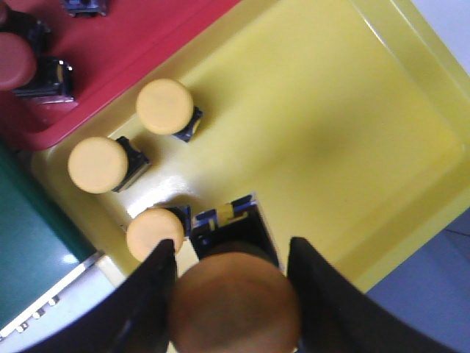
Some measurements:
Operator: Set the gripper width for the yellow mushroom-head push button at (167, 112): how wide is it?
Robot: 3.8 centimetres
